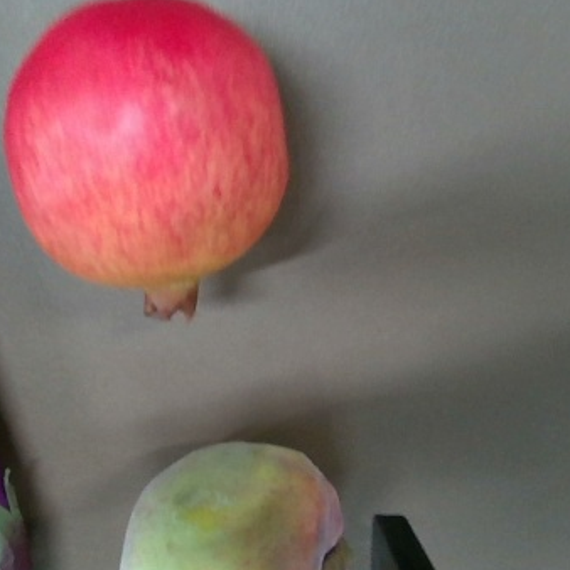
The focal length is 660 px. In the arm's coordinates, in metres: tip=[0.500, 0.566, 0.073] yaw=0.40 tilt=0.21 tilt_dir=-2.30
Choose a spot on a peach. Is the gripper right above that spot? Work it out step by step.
Peach: pixel (233, 569)
Going straight down, the gripper lands at: (206, 482)
Gap right in the image ~ 0.010 m
Gap up in the image ~ -0.018 m
Image right, in the arm's axes = (cos(yaw), sin(yaw)) = (cos(0.40), sin(0.40)) = (0.921, 0.389)
Image up, in the arm's axes = (-sin(yaw), cos(yaw)) = (-0.389, 0.921)
Move = gap right * image right + gap up * image up = 0.010 * (0.921, 0.389) + (-0.018) * (-0.389, 0.921) = (0.016, -0.013) m
Target = tip + move = (0.500, 0.566) + (0.016, -0.013) = (0.516, 0.553) m
Length of the move = sqrt(0.016**2 + (-0.013)**2) = 0.021 m
Lined up (within 0.02 m)? 0.021 >= 0.02, so no
